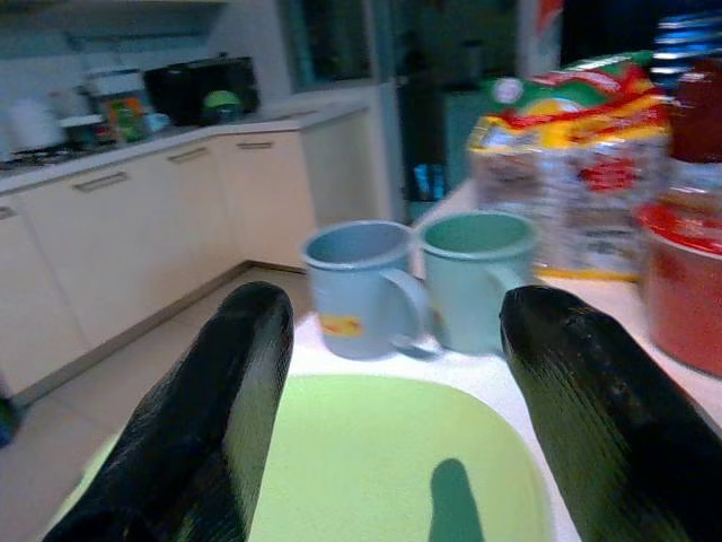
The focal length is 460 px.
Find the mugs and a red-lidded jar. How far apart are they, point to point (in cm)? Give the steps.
Mugs: at (361, 289), depth ≈ 30.1 cm
Red-lidded jar: at (681, 289), depth ≈ 26.7 cm
Difference across the image ≈ 18.7 cm
Depth difference = 30.1 − 26.7 = 3.4 cm
Total distance = √(difference across the image² + depth difference²) = √(18.7² + 3.4²) = 19.0 cm
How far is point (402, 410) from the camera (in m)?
0.269
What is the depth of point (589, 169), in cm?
35.1
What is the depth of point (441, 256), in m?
0.295
